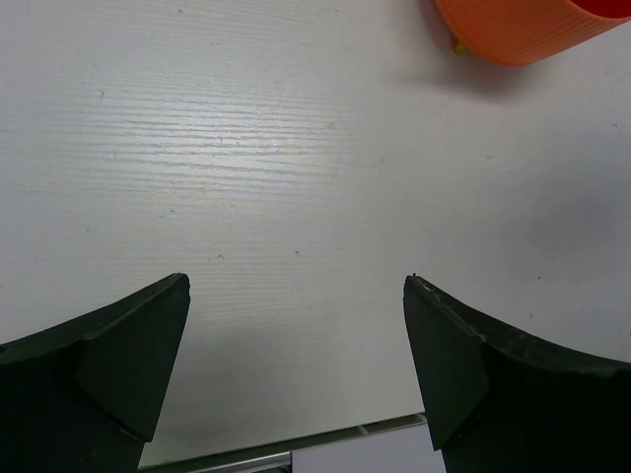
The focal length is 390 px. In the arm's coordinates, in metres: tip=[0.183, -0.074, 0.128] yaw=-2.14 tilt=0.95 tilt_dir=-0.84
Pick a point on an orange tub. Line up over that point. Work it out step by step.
Orange tub: pixel (507, 32)
Where the gripper would land: (239, 267)
Offset right in the image ≈ 0.180 m
Offset up in the image ≈ 0.167 m
Image right, in the arm's axes = (cos(yaw), sin(yaw)) = (cos(-2.14), sin(-2.14)) = (-0.539, -0.842)
Image up, in the arm's axes = (-sin(yaw), cos(yaw)) = (0.842, -0.539)
Move = offset right · image right + offset up · image up = 0.180 · (-0.539, -0.842) + 0.167 · (0.842, -0.539) = (0.044, -0.242) m
Goal = tip + move = (0.183, -0.074) + (0.044, -0.242) = (0.227, -0.316) m
Distance to move = √(0.044² + (-0.242)²) = 0.246 m
Lined up before moving (within 0.02 m)? 0.246 ≥ 0.02, so no
